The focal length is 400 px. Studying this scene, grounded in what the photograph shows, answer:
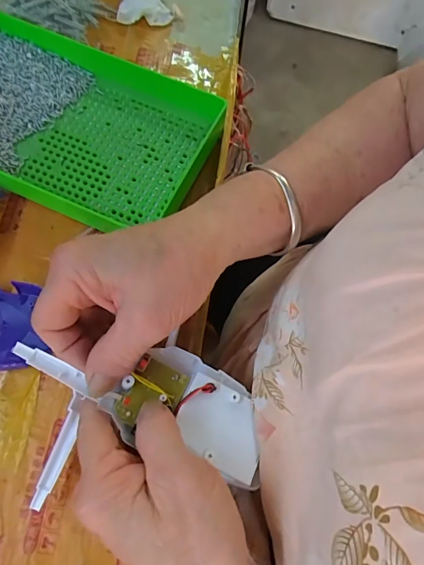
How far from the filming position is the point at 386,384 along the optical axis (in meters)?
0.161

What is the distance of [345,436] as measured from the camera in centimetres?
17.7

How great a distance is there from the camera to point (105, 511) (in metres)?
0.180

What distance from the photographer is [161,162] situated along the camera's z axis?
0.349 m

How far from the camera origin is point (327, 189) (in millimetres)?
267

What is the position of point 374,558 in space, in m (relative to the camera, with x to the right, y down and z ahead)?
(0.061, 0.103, 0.146)

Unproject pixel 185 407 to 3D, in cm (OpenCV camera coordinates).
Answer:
(-1.6, 7.5, 23.8)

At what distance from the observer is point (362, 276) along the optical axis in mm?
174

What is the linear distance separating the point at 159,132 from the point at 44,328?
216 millimetres

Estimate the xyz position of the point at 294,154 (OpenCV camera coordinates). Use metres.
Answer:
(0.055, -0.086, 0.268)

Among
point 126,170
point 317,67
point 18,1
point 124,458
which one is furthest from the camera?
point 317,67

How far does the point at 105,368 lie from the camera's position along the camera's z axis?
0.729 ft

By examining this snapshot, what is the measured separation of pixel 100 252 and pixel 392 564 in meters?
0.183

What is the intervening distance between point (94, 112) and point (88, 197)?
89mm

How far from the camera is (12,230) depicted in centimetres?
33.1

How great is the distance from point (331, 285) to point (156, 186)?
19.7cm

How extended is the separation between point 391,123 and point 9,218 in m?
0.306

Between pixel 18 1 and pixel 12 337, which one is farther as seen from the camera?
pixel 18 1

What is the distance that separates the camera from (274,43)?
1403 millimetres

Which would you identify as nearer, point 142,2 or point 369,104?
point 369,104

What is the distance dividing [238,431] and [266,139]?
3.845 feet

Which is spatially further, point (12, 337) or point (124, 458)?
point (12, 337)

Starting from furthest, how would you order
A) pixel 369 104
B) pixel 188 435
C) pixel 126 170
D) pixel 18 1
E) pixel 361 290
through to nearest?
pixel 18 1
pixel 126 170
pixel 369 104
pixel 188 435
pixel 361 290
